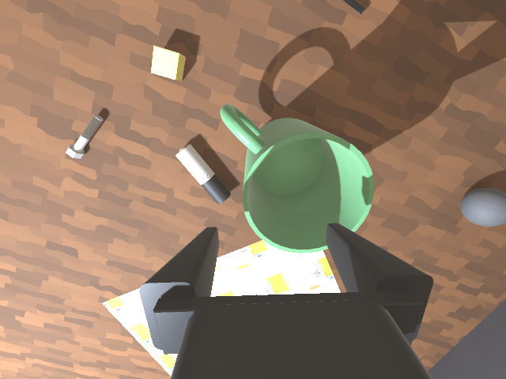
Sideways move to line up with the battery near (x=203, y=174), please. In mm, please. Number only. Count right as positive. -59
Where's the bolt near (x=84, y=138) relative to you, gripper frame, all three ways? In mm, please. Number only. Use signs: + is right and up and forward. [-171, 40, 109]
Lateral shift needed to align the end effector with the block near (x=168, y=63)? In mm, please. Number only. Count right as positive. -80
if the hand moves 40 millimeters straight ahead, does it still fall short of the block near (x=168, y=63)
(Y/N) Y
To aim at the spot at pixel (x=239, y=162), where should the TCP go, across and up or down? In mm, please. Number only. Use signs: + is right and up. [-25, 14]
